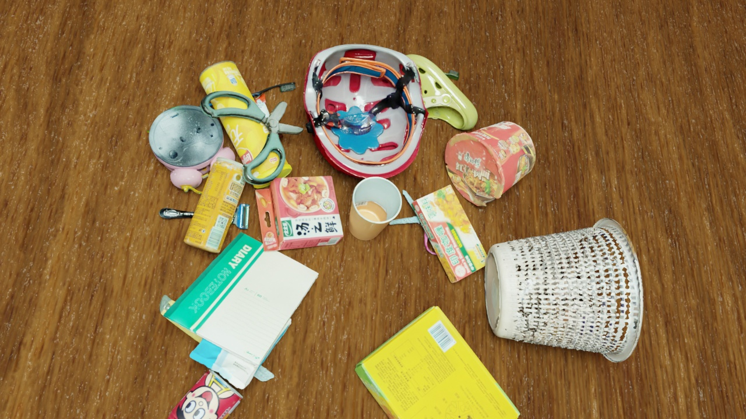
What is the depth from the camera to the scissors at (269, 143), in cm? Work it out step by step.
Edges: (216, 91), (270, 181)
True span parallel to the image plane ≈ 16.9 cm
Span in the image = √((270 − 216)² + (181 − 91)²) = 105 px
Focal length ≈ 530 px
Depth = focal length × true span / span in the image = 530 × 16.9 / 105 = 85.3 cm
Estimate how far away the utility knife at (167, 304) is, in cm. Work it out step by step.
Edges: (159, 302), (266, 381)
True span parallel to the image plane ≈ 20.4 cm
Span in the image = √((266 − 159)² + (381 − 302)²) = 133 px
Depth = focal length × true span / span in the image = 530 × 20.4 / 133 = 81.3 cm
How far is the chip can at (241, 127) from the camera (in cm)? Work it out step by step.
Edges: (208, 66), (275, 178)
True span parallel to the image plane ≈ 22.2 cm
Span in the image = √((275 − 208)² + (178 − 66)²) = 131 px
Depth = focal length × true span / span in the image = 530 × 22.2 / 131 = 89.8 cm
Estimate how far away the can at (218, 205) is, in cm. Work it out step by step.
Edges: (234, 160), (201, 249)
True span parallel to the image plane ≈ 15.1 cm
Span in the image = √((234 − 201)² + (249 − 160)²) = 95 px
Depth = focal length × true span / span in the image = 530 × 15.1 / 95 = 84.2 cm
